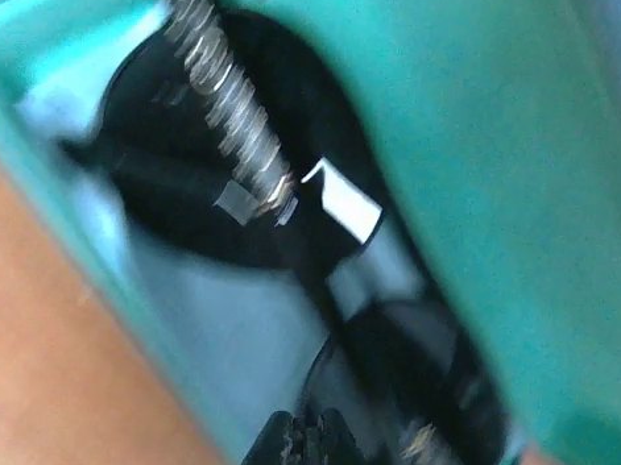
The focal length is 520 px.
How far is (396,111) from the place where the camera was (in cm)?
11.4

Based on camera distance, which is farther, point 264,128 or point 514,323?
point 514,323

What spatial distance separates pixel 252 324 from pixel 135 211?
0.124ft

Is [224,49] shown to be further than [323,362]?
No

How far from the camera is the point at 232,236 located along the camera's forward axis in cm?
10.6

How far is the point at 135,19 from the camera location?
11.0cm

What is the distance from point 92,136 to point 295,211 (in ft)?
0.144

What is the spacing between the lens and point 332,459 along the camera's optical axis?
0.235 ft

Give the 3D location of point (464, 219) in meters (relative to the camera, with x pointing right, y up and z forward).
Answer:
(0.035, 0.003, 0.119)

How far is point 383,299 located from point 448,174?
0.032 m

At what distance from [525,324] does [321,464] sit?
0.074 meters

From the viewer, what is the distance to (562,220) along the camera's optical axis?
10.0cm

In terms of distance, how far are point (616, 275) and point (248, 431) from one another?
82 millimetres

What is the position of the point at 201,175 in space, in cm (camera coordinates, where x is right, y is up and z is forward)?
(-2.1, 1.1, 9.8)

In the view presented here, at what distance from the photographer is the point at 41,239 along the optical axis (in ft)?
0.352

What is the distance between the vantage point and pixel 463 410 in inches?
4.91

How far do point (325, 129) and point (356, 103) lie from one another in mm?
12

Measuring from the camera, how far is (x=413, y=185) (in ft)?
0.393

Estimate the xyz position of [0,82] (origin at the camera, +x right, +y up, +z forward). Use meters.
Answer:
(-0.059, 0.029, 0.097)

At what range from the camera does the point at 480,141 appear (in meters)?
0.104
